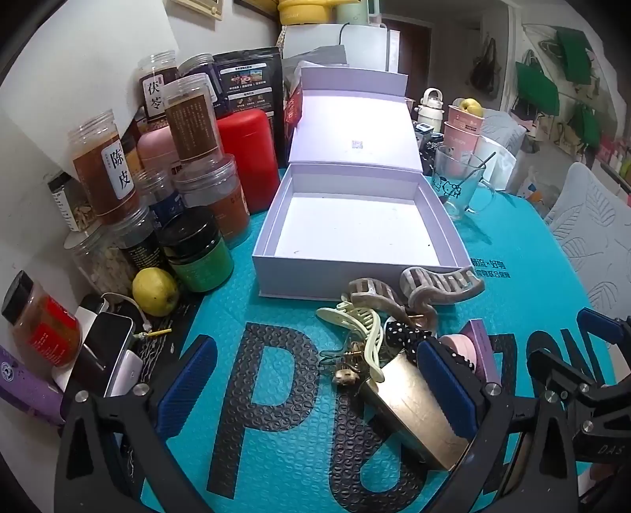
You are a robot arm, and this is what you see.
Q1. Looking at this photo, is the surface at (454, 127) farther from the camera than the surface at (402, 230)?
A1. yes

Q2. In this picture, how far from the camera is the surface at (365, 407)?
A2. About 6.8 inches from the camera.

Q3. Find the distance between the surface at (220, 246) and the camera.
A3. The camera is 9.9 inches from the surface at (220, 246).

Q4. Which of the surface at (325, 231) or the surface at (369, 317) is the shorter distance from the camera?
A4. The surface at (369, 317).

